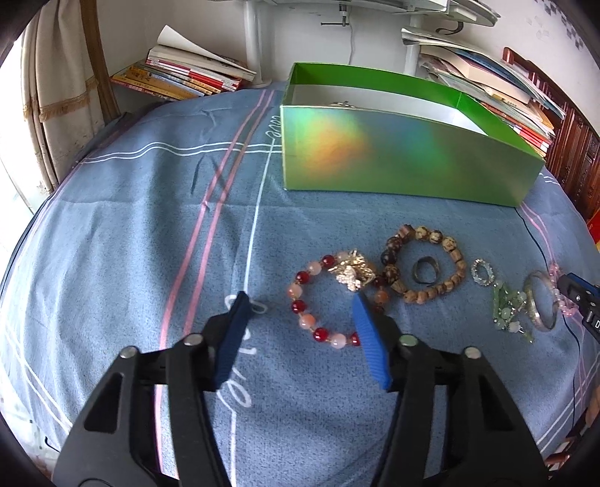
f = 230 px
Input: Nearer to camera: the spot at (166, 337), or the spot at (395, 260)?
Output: The spot at (166, 337).
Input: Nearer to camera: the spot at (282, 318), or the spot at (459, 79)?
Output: The spot at (282, 318).
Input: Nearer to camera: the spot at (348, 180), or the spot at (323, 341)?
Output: The spot at (323, 341).
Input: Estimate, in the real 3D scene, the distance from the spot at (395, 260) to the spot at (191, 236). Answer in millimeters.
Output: 144 mm.
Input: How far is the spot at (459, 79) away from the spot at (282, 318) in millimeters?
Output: 434 mm.
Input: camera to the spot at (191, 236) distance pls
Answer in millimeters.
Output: 157 mm.
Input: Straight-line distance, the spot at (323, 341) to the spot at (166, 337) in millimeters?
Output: 90 mm.
